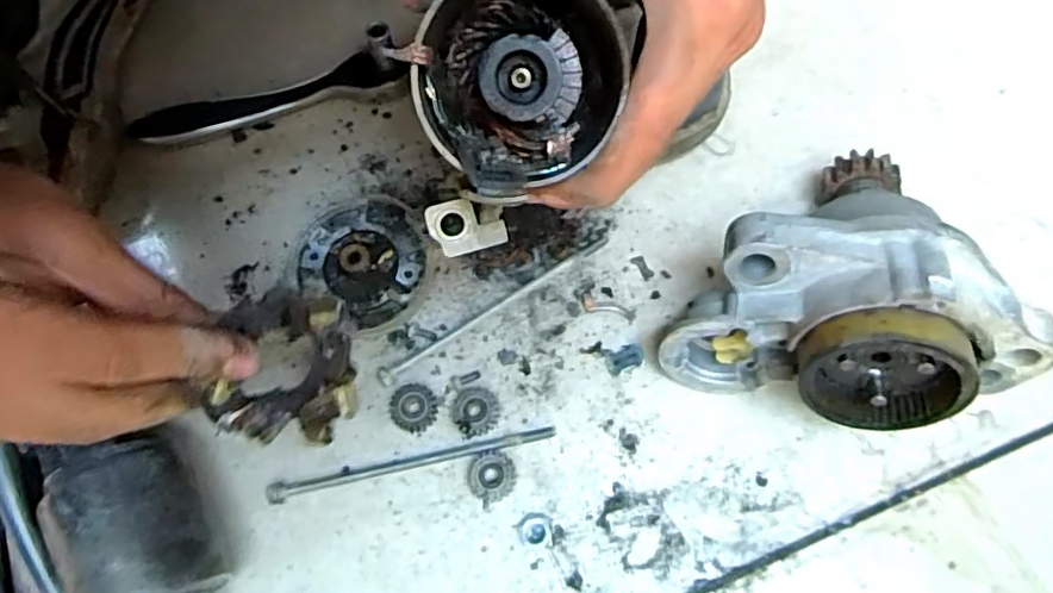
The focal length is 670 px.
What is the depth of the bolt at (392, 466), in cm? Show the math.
Opposite edges: (265, 495), (554, 426)
Physical size ~ 13.0 cm
Size in pixels = sqrt((554 - 265)**2 + (495 - 426)**2) = 297 px
Distance from the camera = focal length * physical size / size in pixels = 670 * 13.0 / 297 = 29.3 cm
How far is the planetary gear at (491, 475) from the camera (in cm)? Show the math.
Opposite edges: (487, 451), (487, 506)
Physical size ~ 2.4 cm
Size in pixels = 506 - 451 = 55 px
Distance from the camera = focal length * physical size / size in pixels = 670 * 2.4 / 55 = 29.2 cm
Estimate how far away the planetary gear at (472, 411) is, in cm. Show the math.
Opposite edges: (472, 385), (472, 437)
Physical size ~ 2.3 cm
Size in pixels = 437 - 385 = 52 px
Distance from the camera = focal length * physical size / size in pixels = 670 * 2.3 / 52 = 29.6 cm
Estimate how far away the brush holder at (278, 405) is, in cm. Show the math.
Opposite edges: (270, 290), (270, 442)
Physical size ~ 5.4 cm
Size in pixels = 442 - 290 = 152 px
Distance from the camera = focal length * physical size / size in pixels = 670 * 5.4 / 152 = 23.8 cm
